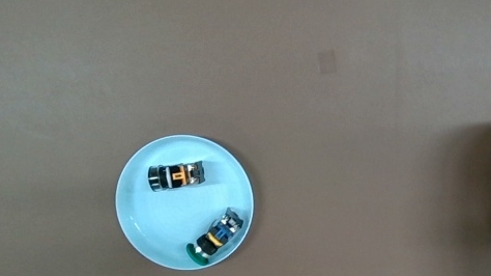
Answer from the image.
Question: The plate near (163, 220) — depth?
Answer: 56.2cm

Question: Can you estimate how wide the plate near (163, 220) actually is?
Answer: 18.7cm

